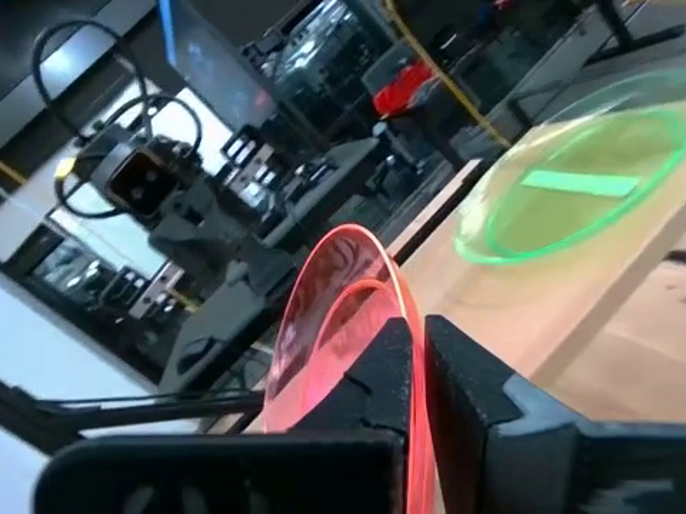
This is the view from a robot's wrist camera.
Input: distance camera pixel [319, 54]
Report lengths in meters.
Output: 3.262 m, roughly.
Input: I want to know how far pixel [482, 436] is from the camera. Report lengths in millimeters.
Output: The depth is 60 mm.
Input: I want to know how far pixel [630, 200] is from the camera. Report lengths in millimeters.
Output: 213 mm.
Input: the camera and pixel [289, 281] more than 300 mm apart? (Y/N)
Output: Y
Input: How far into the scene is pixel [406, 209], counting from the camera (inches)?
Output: It's roughly 134.8 in from the lens.
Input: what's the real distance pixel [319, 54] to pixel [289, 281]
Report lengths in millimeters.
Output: Around 2978 mm.
